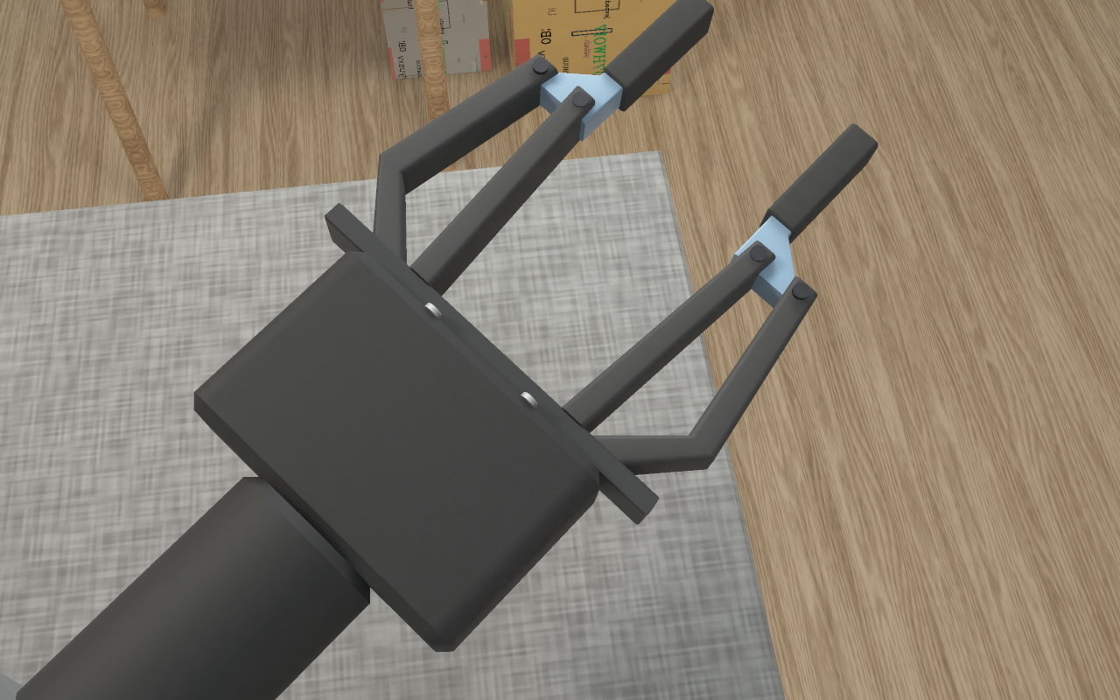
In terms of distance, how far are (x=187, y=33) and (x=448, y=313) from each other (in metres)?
1.675

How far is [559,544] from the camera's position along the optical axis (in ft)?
1.420

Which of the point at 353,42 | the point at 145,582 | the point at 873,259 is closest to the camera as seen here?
the point at 145,582

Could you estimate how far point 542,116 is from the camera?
5.780 feet

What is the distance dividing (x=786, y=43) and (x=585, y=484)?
1.632 meters

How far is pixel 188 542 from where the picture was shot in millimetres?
301

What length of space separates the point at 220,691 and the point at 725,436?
13.6 cm

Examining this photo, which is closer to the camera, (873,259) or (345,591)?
(345,591)

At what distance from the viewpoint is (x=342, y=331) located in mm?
318

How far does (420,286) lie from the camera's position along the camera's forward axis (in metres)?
0.331

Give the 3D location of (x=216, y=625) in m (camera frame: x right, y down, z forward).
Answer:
(-0.078, 0.063, 0.289)

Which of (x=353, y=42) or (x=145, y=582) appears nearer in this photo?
(x=145, y=582)

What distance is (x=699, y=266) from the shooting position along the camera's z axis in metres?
1.618

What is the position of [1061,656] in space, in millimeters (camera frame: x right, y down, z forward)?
(528, 323, 1335)

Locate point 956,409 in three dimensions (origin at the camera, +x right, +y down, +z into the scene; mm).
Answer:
(469, 71, 1500)

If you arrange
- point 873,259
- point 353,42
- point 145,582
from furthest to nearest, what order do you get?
point 353,42 → point 873,259 → point 145,582

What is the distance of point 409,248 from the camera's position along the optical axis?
19.80 inches

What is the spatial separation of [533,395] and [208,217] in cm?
24.1

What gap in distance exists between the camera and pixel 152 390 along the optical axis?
468 millimetres

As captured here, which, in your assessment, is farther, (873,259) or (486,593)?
(873,259)

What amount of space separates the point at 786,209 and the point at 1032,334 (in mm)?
1321

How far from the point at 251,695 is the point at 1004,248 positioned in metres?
1.496

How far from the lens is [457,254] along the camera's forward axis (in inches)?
13.15
